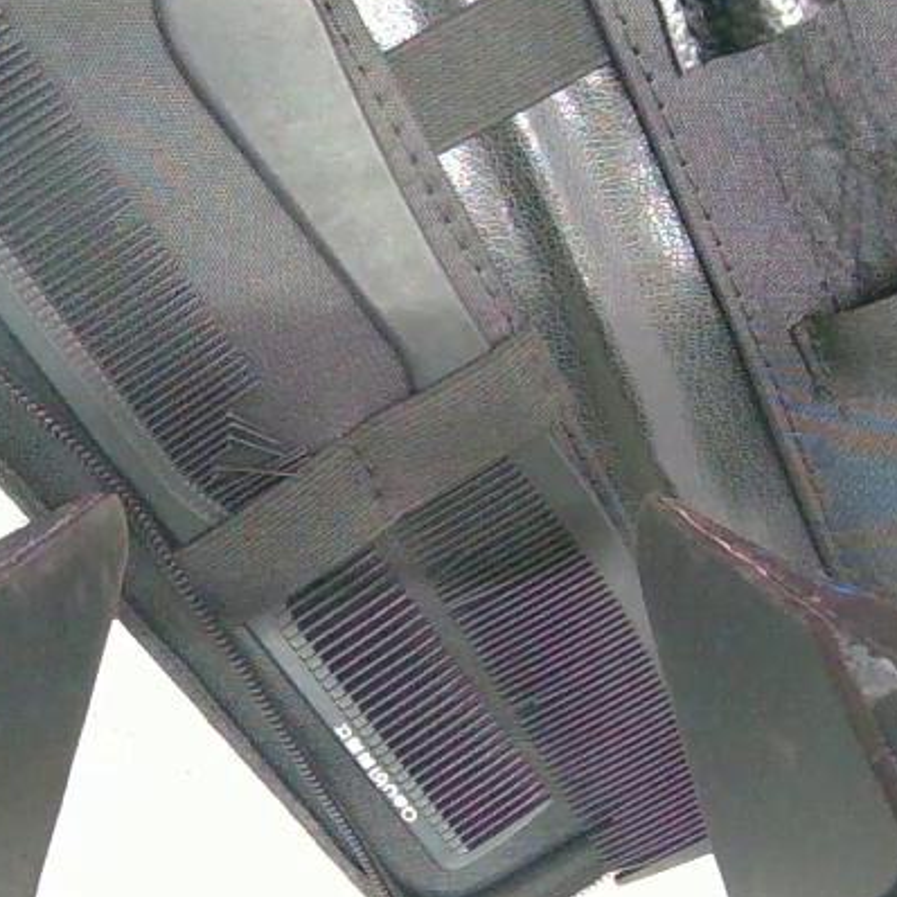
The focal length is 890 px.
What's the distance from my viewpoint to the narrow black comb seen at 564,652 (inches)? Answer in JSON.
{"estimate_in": 6.9}
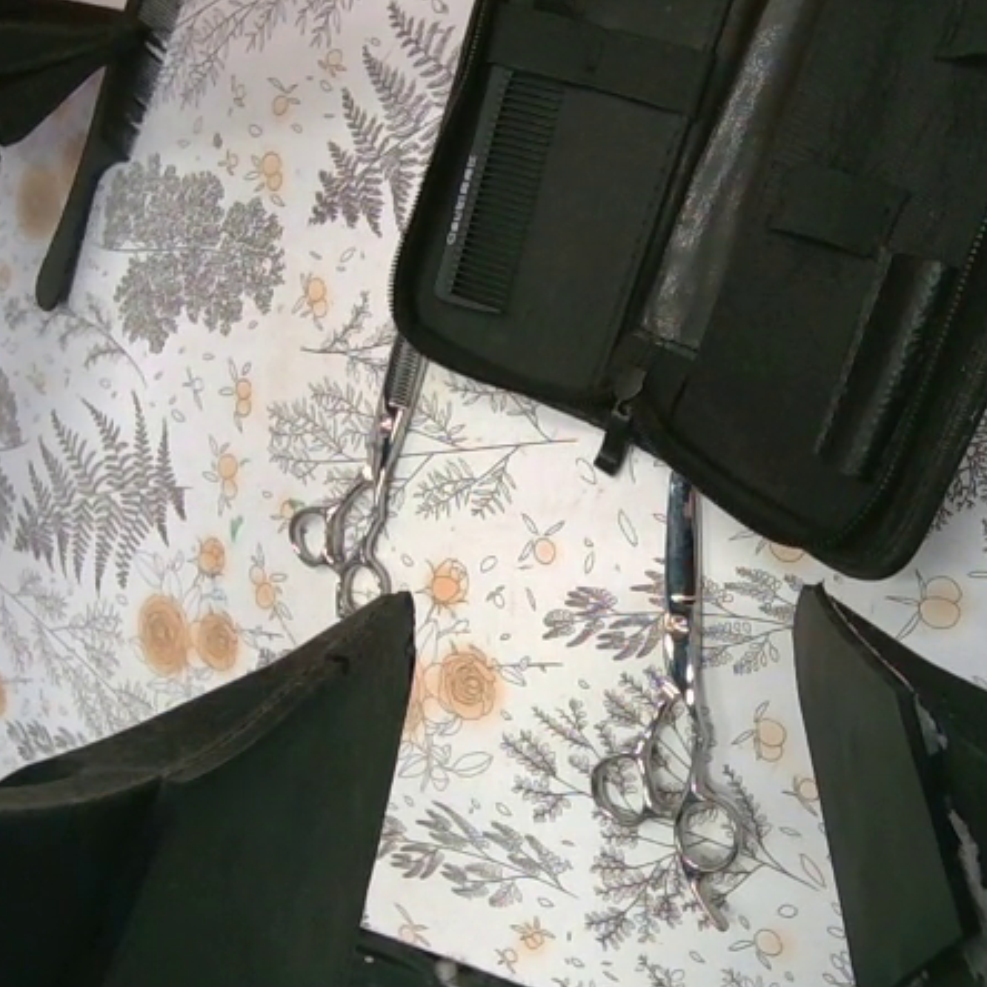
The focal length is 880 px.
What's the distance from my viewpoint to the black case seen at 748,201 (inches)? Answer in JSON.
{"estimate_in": 9.9}
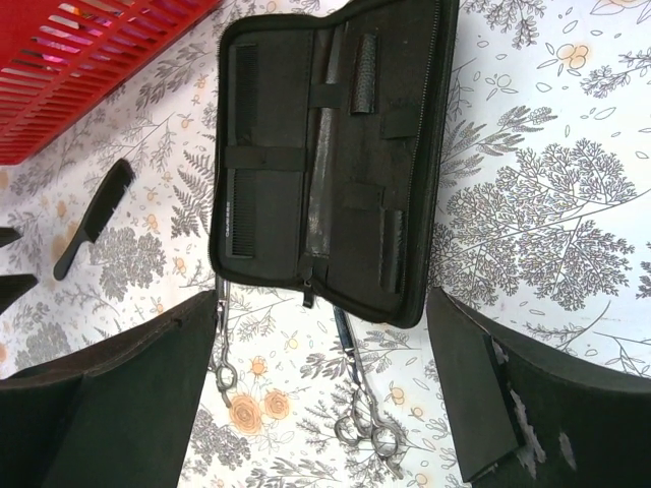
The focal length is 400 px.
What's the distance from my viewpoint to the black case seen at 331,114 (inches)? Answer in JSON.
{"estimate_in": 12.1}
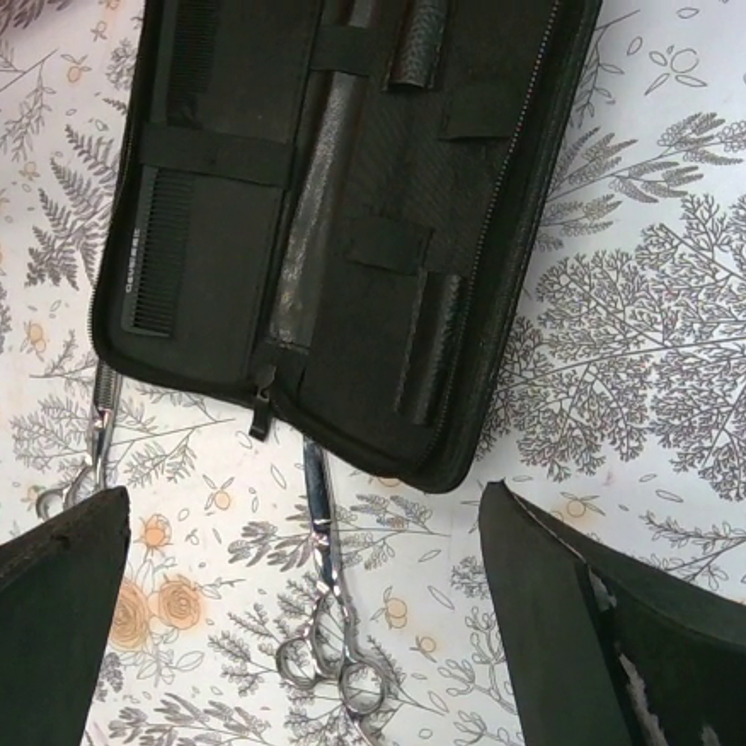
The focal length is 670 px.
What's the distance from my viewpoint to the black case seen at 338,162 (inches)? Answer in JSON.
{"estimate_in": 10.9}
